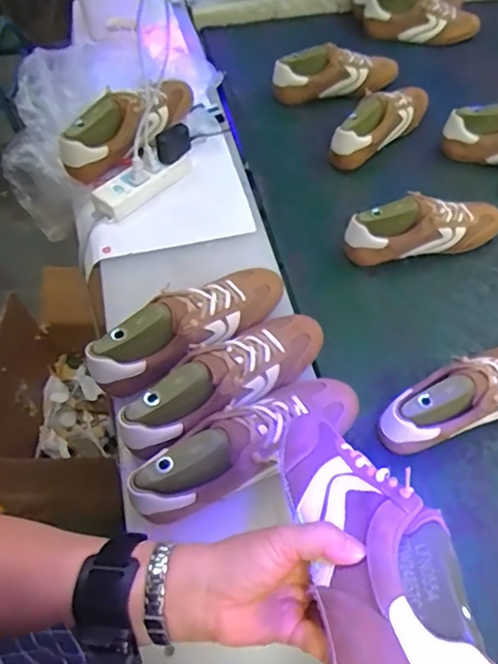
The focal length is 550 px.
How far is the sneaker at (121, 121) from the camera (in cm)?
85.6
